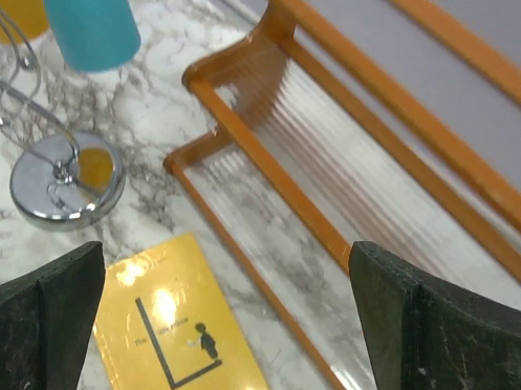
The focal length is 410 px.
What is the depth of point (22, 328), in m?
0.092
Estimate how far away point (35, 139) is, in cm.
58.7
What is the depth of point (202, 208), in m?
0.526
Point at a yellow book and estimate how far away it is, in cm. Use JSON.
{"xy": [185, 373], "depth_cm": 44.1}
